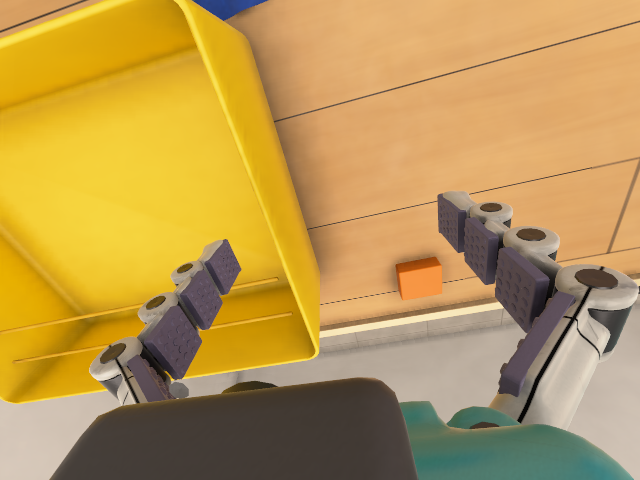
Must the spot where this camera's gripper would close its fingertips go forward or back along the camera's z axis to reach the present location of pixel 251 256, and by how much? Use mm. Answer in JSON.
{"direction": "forward", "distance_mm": 204}

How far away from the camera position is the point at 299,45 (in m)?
0.242

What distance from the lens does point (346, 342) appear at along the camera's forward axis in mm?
1551

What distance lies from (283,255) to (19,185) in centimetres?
34.4

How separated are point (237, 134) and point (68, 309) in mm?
430

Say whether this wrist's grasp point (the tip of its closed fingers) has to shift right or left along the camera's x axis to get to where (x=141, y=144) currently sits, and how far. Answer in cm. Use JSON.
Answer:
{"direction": "left", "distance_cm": 19.6}

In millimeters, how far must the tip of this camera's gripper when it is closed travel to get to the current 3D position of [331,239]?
196

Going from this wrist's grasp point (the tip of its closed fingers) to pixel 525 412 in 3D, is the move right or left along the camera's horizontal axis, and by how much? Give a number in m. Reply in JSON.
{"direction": "right", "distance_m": 0.035}

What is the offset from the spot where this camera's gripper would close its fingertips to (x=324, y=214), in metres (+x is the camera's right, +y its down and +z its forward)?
(0.000, -0.029, 0.178)

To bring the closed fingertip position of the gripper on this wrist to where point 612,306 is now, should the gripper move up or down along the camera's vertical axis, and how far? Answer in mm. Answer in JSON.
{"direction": "down", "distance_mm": 19}

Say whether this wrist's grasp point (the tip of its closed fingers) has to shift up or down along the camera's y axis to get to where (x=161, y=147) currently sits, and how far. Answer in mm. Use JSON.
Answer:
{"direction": "up", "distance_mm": 96}

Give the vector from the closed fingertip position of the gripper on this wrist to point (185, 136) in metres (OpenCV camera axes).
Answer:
(-0.147, -0.106, 0.128)

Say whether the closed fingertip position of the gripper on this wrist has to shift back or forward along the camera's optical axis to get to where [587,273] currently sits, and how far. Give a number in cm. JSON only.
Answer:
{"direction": "back", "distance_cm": 8.0}

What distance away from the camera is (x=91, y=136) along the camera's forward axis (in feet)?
0.914

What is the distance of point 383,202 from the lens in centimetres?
31.9

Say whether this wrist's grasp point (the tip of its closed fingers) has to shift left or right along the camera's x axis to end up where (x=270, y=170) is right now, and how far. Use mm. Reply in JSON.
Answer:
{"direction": "left", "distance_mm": 47}

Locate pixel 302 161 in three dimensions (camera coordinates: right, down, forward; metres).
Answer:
(-0.020, -0.087, 0.295)

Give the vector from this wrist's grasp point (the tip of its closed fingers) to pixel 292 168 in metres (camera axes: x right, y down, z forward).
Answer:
(-0.037, -0.078, 0.150)

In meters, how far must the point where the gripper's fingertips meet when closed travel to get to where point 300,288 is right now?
0.100

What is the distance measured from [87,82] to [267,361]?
1.054ft
